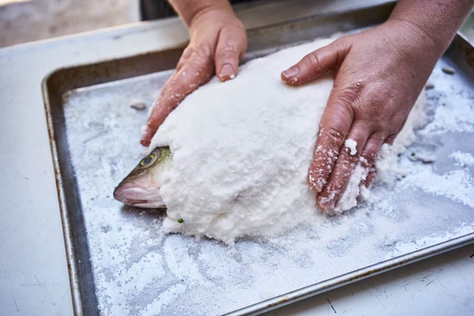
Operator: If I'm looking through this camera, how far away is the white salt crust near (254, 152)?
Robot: 493mm
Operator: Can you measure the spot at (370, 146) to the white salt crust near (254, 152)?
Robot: 112mm
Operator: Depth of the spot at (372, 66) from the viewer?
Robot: 512mm
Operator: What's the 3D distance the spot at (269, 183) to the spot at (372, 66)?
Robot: 142mm
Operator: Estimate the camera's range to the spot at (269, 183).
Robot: 502mm
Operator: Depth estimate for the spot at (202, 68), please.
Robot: 562mm
